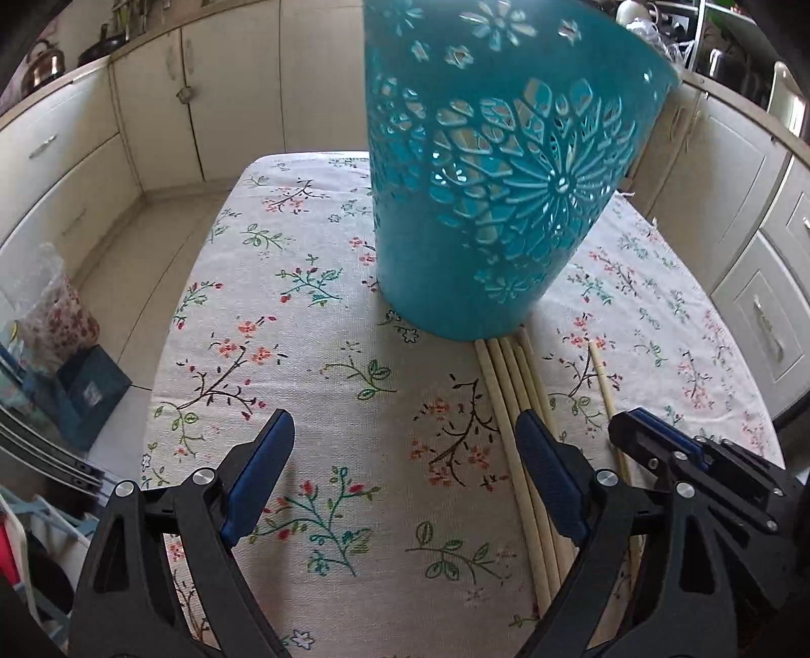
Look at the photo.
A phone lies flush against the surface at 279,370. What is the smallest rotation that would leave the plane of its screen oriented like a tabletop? About 0 degrees
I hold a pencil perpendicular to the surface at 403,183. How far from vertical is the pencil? About 86 degrees
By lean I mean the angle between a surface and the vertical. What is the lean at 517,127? About 4 degrees
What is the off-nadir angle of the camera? About 37 degrees
